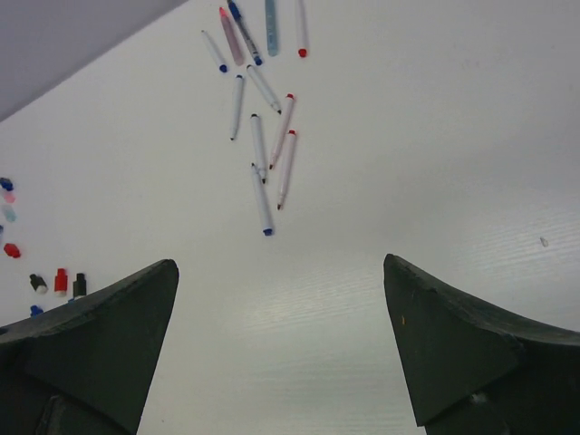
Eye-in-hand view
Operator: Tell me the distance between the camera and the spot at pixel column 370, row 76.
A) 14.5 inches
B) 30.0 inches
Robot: A
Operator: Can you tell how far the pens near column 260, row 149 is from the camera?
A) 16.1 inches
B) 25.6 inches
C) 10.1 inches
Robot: A
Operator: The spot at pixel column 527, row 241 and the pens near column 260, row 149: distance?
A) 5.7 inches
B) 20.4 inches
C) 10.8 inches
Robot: C
